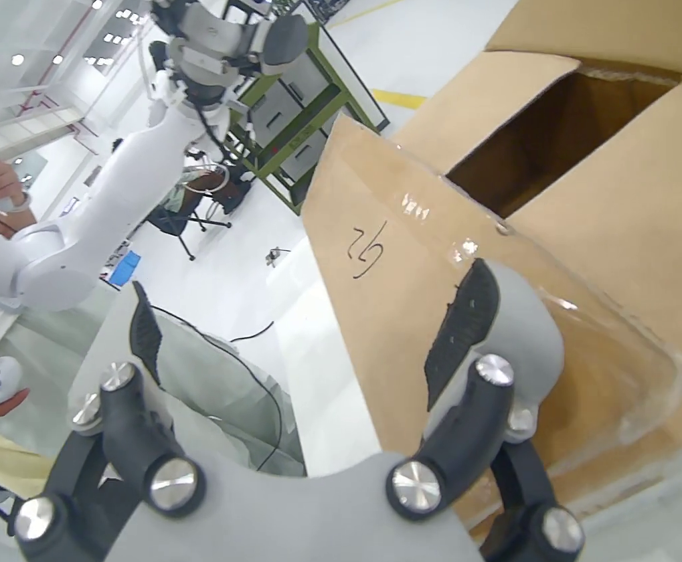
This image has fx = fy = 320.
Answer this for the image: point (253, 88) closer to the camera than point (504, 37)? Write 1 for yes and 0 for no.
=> 0
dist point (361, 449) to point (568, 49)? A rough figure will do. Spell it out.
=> sixteen inches
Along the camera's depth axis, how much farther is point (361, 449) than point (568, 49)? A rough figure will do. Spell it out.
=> six inches
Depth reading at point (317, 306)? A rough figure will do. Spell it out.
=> twenty-one inches
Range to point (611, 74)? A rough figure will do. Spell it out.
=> seven inches
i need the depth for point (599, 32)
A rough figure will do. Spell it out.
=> eight inches
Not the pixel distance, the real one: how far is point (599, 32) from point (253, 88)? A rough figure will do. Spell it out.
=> sixty-two inches
